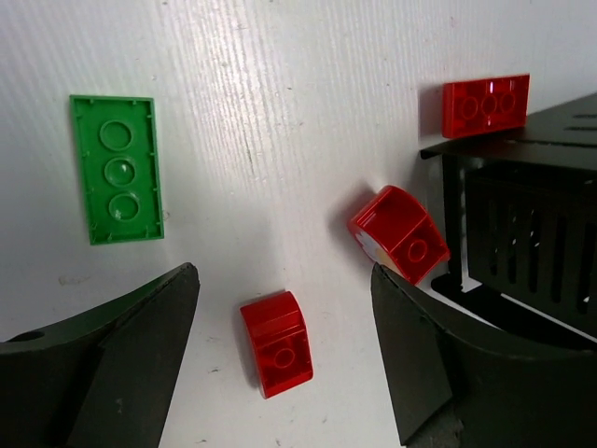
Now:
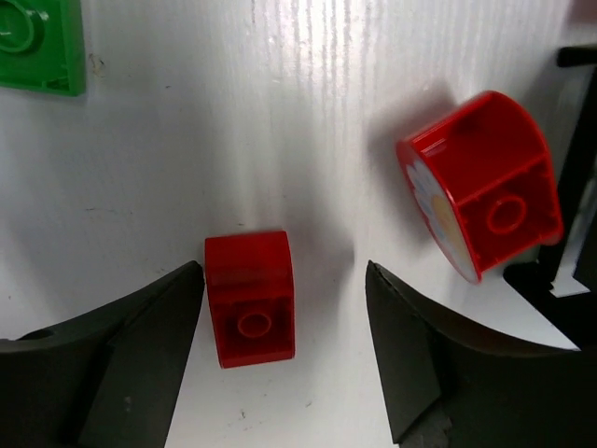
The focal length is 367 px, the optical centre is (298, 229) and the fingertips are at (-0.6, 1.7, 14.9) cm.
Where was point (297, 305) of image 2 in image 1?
[309, 337]
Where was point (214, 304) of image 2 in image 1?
[257, 350]
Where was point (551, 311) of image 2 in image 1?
[464, 302]
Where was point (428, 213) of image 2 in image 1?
[374, 258]
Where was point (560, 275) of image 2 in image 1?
[463, 278]
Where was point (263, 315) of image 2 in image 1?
[289, 350]
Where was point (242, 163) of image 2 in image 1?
[255, 254]
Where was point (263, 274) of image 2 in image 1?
[284, 321]
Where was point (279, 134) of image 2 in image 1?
[275, 231]
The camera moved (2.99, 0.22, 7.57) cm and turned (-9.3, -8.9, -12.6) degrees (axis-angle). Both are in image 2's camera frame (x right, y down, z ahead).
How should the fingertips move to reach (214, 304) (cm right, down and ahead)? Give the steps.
Match in image 1: (257, 350)
Lens distortion: small
With the camera's turn undone = (257, 350) rotated by (9.3, 8.9, 12.6) degrees = (296, 281)
Shift in x = 296 - 214 = 82 px
Pixels from centre = 296 - 298 = -2 px
Depth = (focal length · move right - pixels from centre · move ahead) / shift = (367 · 2.99 - (-2) · 7.57) / 82 = (1097.33 - (-15.14)) / 82 = 1112.47 / 82 = 13.6 cm
Right of the camera = (x - centre x) · depth / focal length = (214 - 298) · 13.6 / 367 = -3.1 cm
Down from the camera = (y - centre y) · depth / focal length = (304 - 229) · 13.6 / 367 = 2.8 cm
Offset = (right, down, depth) - fingertips = (-3.1, 2.8, 13.6) - (-0.6, 1.7, 14.9) = (-2.5, 1.1, -1.3) cm
Between the fingers? maybe
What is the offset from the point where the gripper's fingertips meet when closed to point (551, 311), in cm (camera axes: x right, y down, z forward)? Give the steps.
Match in image 1: (464, 302)
Lens distortion: small
With the camera's turn undone = (464, 302) rotated by (9.3, 8.9, 12.6) degrees = (517, 288)
Shift in x = 517 - 551 = -34 px
Pixels from centre = 517 - 298 = 219 px
Depth = (focal length · move right - pixels from centre · move ahead) / shift = (367 · 2.99 - 219 · 7.57) / (-34) = (1097.33 - 1657.83) / (-34) = -560.5 / (-34) = 16.5 cm
Right of the camera ≈ 11.6 cm
Down from the camera ≈ 3.7 cm
Offset = (right, down, depth) - fingertips = (11.6, 3.7, 16.5) - (-0.6, 1.7, 14.9) = (12.2, 2.0, 1.6) cm
Between the fingers? no
